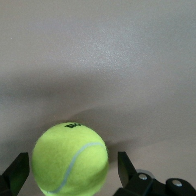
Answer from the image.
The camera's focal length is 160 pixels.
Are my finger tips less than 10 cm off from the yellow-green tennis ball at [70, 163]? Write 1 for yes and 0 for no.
1
